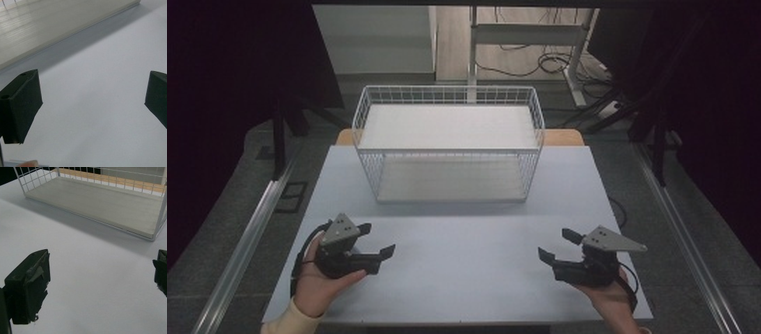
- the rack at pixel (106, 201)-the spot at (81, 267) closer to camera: spot at (81, 267)
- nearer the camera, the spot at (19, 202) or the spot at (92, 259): spot at (92, 259)
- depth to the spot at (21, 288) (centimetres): 6.7
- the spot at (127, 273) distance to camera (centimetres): 23.8
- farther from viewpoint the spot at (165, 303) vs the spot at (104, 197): spot at (104, 197)
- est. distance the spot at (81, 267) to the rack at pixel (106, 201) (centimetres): 20.2
